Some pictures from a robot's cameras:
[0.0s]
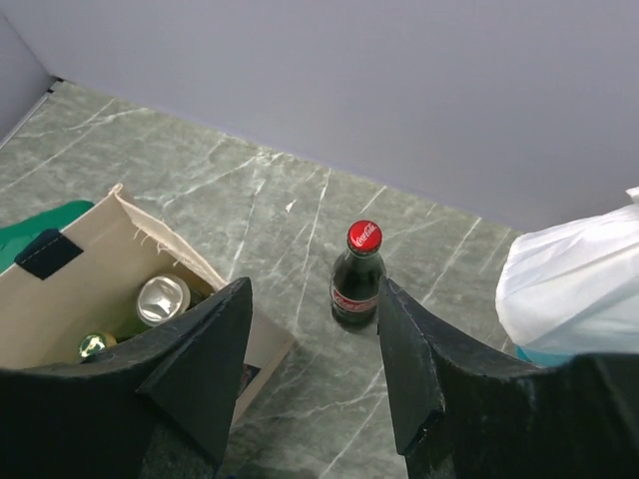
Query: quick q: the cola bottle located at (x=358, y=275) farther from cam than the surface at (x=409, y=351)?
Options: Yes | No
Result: Yes
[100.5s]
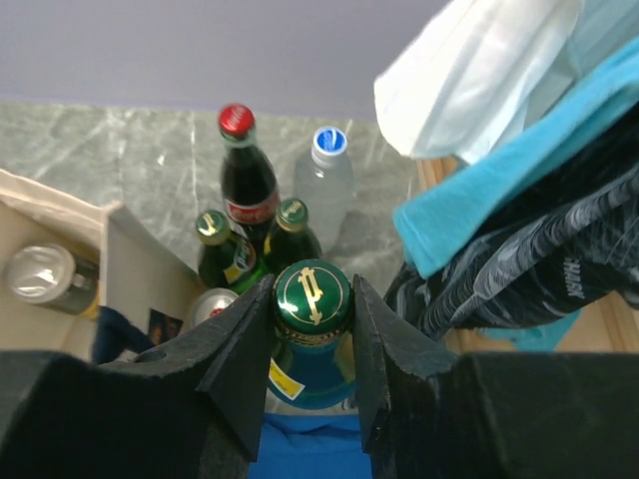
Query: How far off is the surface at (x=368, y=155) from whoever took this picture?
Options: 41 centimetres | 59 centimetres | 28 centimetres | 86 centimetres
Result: 59 centimetres
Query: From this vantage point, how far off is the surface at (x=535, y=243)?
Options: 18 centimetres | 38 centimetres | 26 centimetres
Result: 18 centimetres
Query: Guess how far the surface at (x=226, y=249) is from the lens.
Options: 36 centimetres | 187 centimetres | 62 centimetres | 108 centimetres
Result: 36 centimetres
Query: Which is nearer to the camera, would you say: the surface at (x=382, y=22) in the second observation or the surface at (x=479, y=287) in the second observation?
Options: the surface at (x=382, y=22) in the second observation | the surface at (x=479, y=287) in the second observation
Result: the surface at (x=479, y=287) in the second observation
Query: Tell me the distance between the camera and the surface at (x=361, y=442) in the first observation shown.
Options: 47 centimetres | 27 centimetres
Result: 47 centimetres
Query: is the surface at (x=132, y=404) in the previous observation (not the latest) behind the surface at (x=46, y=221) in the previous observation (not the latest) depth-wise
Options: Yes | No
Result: No
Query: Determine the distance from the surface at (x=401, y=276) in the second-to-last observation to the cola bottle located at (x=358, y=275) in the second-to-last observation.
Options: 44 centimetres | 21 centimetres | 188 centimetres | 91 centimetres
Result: 21 centimetres
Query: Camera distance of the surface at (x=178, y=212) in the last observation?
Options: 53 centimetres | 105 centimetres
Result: 53 centimetres
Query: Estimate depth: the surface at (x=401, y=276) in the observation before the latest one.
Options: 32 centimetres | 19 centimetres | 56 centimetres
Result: 56 centimetres
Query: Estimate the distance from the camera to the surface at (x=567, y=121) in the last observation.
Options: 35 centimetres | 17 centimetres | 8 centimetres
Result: 17 centimetres
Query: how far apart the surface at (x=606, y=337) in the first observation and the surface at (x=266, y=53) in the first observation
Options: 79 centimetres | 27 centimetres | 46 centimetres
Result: 46 centimetres
